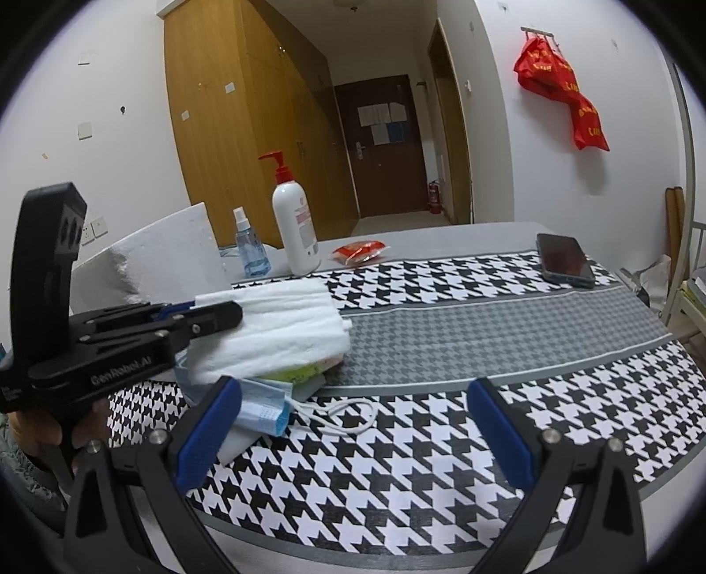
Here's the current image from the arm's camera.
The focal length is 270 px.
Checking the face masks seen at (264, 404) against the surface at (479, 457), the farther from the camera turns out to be the face masks seen at (264, 404).
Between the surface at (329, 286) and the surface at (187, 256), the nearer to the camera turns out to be the surface at (187, 256).
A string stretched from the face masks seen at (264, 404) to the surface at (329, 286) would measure 0.23 m.
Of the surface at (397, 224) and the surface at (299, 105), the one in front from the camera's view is the surface at (299, 105).
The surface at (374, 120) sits 3.13 m from the camera.
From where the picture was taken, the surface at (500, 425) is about 0.08 m away.
